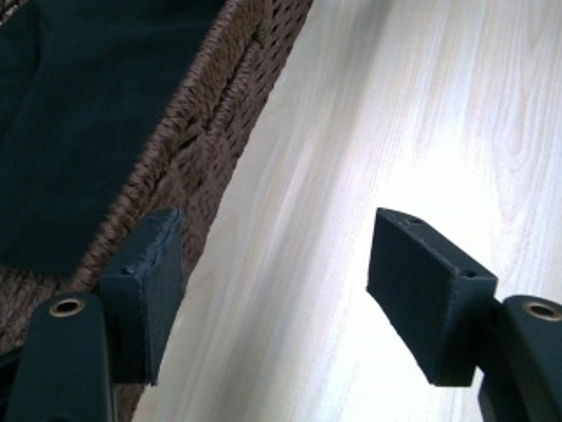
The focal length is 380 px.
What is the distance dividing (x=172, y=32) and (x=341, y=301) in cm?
21.2

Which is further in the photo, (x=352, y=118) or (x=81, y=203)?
(x=352, y=118)

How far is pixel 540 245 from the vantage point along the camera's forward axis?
25.1cm

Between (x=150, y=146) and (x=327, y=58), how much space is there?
219 mm

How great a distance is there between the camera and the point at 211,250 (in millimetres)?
246

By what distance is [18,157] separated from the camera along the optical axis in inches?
8.15

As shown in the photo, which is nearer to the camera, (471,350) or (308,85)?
(471,350)

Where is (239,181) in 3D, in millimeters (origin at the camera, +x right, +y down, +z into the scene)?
(-29, -20, 266)

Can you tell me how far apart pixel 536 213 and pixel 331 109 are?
15.1 centimetres

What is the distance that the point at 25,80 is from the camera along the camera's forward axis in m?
0.251

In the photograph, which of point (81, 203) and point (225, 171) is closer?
point (81, 203)

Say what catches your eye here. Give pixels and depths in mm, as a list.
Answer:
- woven wall [215, 132]: 198 mm

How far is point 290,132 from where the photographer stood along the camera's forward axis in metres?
0.282

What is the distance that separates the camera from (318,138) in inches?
11.05

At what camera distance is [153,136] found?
0.445 ft

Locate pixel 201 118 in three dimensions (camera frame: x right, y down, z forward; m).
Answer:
(-0.034, -0.039, 0.160)

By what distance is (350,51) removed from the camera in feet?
1.028

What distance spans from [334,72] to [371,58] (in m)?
0.033
